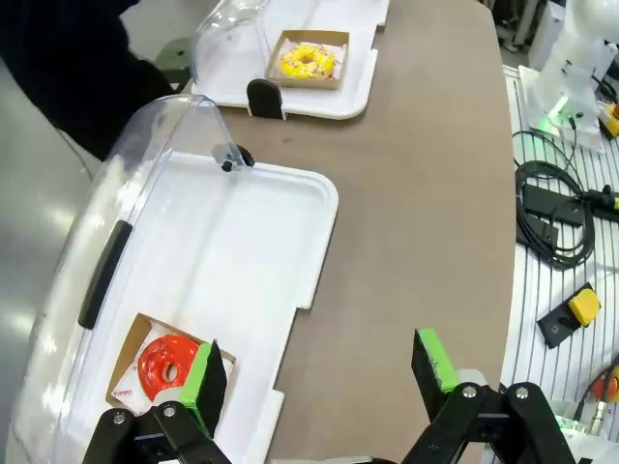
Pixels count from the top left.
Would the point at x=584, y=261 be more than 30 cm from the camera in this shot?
yes
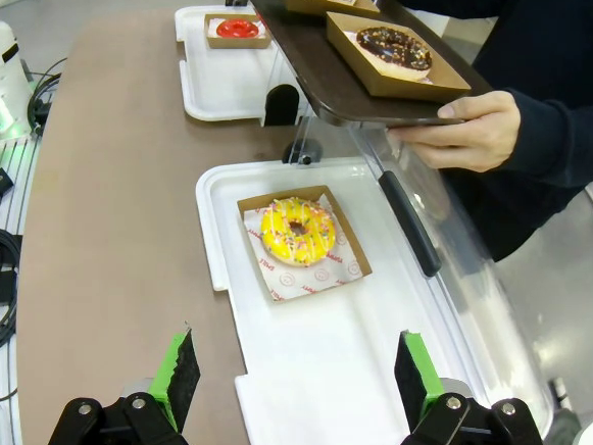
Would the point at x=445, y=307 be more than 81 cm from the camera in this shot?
no
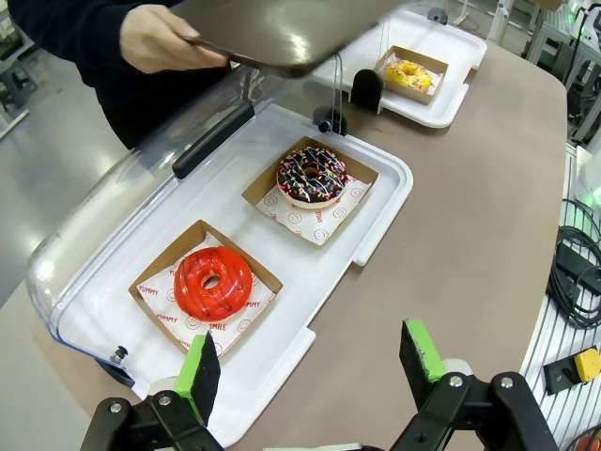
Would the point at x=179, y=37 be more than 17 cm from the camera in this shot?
yes
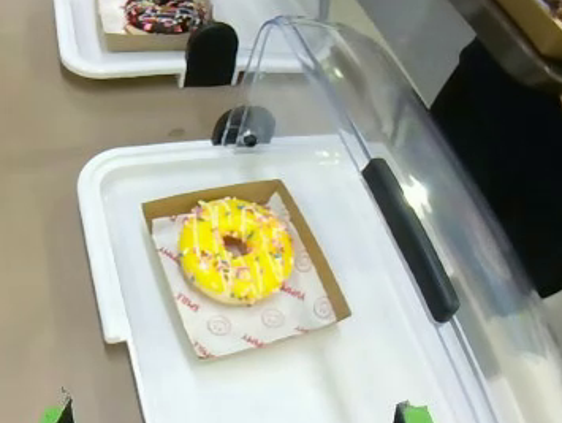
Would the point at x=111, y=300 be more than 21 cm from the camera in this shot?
yes
